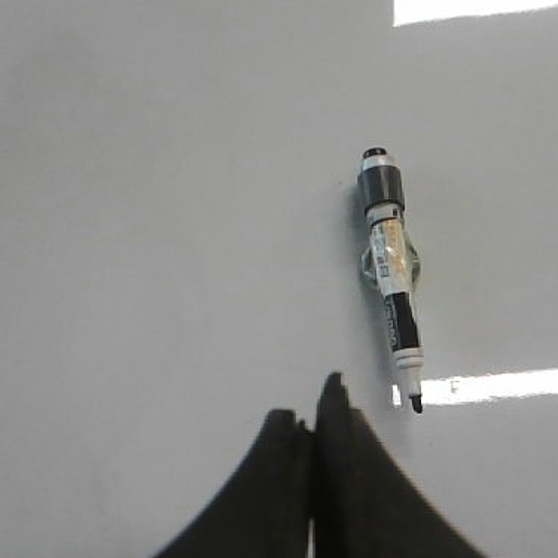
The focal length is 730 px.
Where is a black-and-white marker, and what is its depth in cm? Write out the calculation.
Location: (392, 276)
Endpoints: (375, 149), (416, 411)
Size in the image = √((416 − 375)² + (411 − 149)²) = 265 px
Actual size ≈ 13.4 cm
Depth = focal length × actual size ÷ size in the image = 730 × 13.4 ÷ 265 = 36.9 cm
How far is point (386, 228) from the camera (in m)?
0.366
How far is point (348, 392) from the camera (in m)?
0.371
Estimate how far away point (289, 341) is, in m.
0.378
